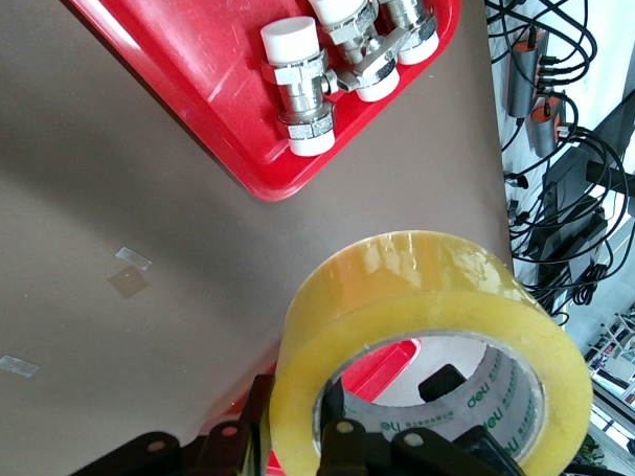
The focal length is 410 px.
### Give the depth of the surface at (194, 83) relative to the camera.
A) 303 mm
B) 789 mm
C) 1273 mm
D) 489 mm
A) 303 mm

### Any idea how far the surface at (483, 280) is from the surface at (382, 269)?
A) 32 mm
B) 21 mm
A) 32 mm

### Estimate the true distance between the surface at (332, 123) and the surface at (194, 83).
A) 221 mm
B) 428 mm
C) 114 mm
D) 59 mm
C) 114 mm

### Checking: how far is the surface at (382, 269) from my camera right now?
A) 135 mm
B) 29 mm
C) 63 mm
A) 135 mm

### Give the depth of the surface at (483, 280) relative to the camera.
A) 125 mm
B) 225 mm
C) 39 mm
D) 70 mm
A) 125 mm

